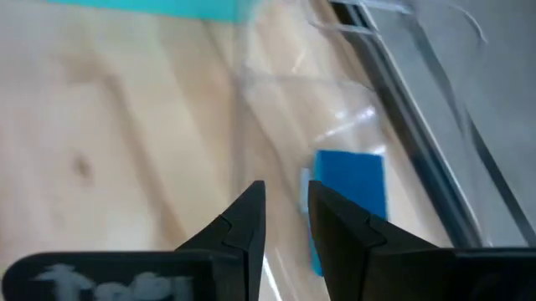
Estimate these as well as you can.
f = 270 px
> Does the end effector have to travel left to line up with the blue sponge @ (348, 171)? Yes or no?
No
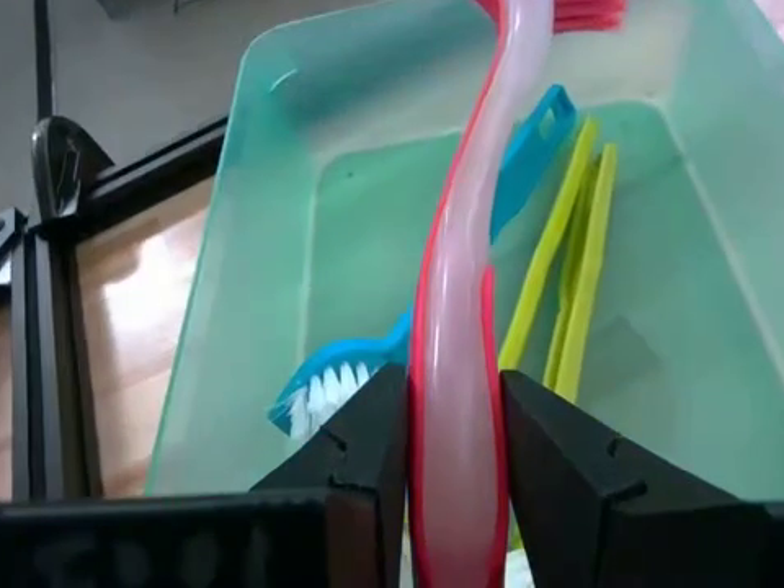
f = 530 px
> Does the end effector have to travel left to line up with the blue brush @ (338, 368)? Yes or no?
Yes
